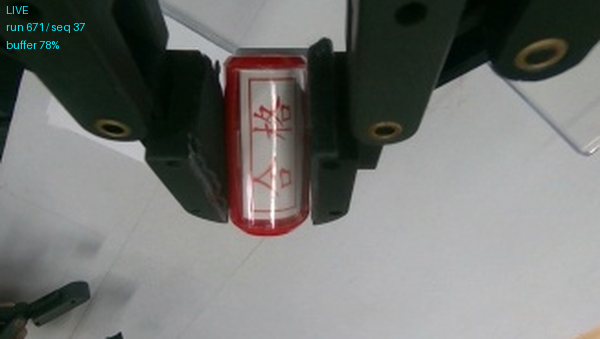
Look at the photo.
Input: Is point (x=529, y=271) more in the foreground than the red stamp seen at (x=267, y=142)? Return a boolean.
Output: False
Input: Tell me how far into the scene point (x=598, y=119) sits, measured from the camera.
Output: 0.247 metres
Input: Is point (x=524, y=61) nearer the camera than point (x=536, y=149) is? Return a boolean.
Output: True
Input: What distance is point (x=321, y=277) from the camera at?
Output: 0.347 metres
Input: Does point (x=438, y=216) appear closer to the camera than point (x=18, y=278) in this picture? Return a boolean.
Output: True
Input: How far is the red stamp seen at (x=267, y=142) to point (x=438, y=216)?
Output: 0.233 metres
